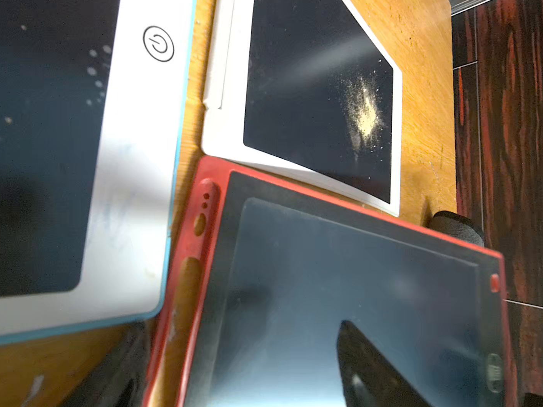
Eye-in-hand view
If a point cloud filter discards everything nearer than a cutoff distance, which of the white tablet seen at 22,108 or the red tablet seen at 309,262 could survive while the other is cut?
a) the red tablet
b) the white tablet
Answer:
a
Suppose the white tablet seen at 22,108 gets towed away from the white-framed tablet seen at 304,92. Which side of the white tablet seen at 22,108 is at the back, right or left?
a) right
b) left
Answer:
a
In the camera view, is neither 'the gripper is right of the white-framed tablet seen at 304,92' nor 'the white-framed tablet seen at 304,92 is left of the gripper' false?
a) no
b) yes
Answer:
a
In a left-right mirrored copy of the photo, which side of the white tablet seen at 22,108 is the red tablet seen at 309,262 on, left or right?
a) left
b) right
Answer:
a
Moving at the same steady speed straight from the camera, which could the gripper reach first, the white tablet seen at 22,108 or the white-framed tablet seen at 304,92?
a) the white-framed tablet
b) the white tablet
Answer:
b
